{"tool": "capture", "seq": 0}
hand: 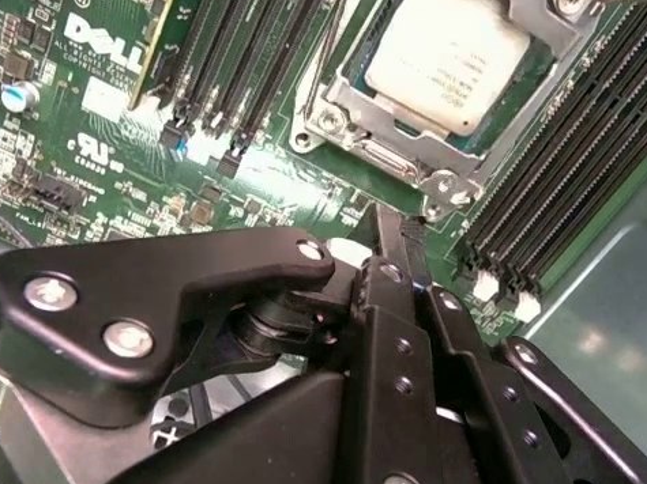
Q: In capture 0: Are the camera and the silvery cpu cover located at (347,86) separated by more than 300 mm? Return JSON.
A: {"value": false}
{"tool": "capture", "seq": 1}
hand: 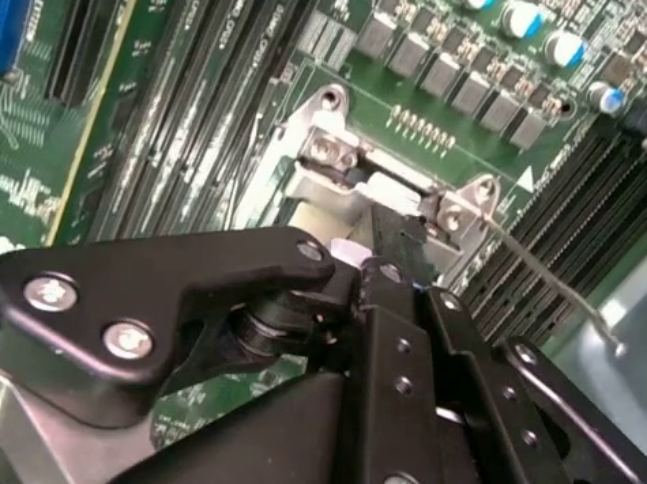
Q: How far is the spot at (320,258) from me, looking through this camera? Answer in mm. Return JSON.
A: {"value_mm": 119}
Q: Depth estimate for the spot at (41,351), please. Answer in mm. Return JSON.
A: {"value_mm": 65}
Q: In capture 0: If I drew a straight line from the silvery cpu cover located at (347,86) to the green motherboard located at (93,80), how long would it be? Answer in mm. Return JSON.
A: {"value_mm": 87}
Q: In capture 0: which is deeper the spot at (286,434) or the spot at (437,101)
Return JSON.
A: {"value": "spot at (437,101)"}
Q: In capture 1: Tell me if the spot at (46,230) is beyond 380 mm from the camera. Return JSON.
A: {"value": false}
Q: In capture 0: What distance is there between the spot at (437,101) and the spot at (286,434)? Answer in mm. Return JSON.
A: {"value_mm": 136}
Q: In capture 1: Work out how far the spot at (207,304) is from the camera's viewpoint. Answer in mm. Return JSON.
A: {"value_mm": 91}
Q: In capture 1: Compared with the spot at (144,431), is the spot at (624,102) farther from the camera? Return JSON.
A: {"value": true}
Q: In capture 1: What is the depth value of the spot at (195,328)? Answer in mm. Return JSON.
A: {"value_mm": 97}
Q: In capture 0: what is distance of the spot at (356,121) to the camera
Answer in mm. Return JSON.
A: {"value_mm": 185}
